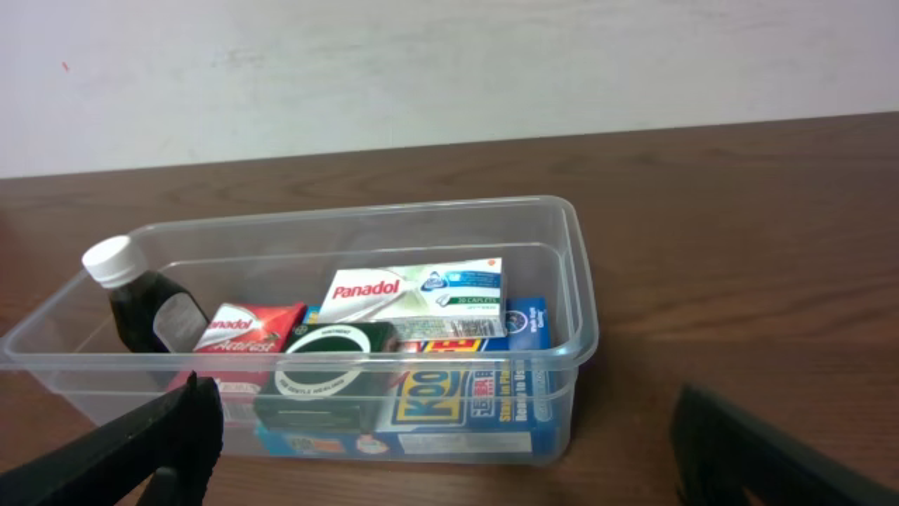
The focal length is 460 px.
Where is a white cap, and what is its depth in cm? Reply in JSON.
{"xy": [114, 260], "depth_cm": 28.1}
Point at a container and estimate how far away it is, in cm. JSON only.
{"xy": [263, 259], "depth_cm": 34.4}
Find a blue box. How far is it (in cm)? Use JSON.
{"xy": [438, 422], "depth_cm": 23.4}
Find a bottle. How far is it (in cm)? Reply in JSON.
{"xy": [158, 314], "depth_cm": 30.3}
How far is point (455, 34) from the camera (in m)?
0.532
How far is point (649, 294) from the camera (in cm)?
33.8
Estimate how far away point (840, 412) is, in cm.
24.4
